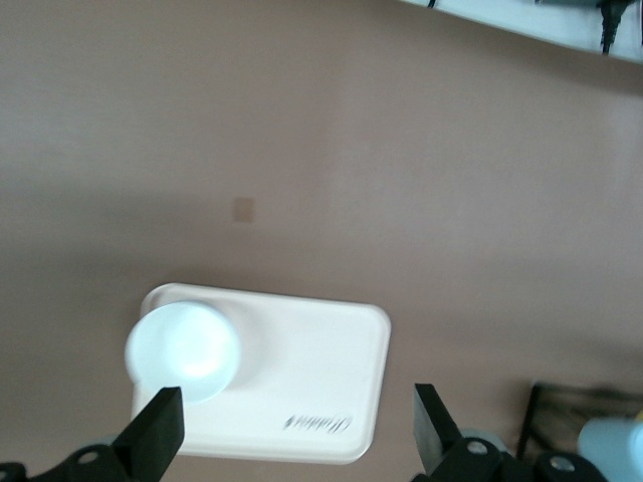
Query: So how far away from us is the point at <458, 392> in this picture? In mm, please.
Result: Roughly 538 mm from the viewpoint.
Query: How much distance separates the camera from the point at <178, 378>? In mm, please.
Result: The depth is 468 mm.
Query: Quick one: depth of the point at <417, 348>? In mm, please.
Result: Looks like 523 mm.
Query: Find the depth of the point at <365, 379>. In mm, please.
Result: Around 520 mm.
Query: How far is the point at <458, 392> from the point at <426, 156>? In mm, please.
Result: That's roughly 325 mm.
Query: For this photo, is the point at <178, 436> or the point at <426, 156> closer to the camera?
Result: I'd say the point at <178, 436>.
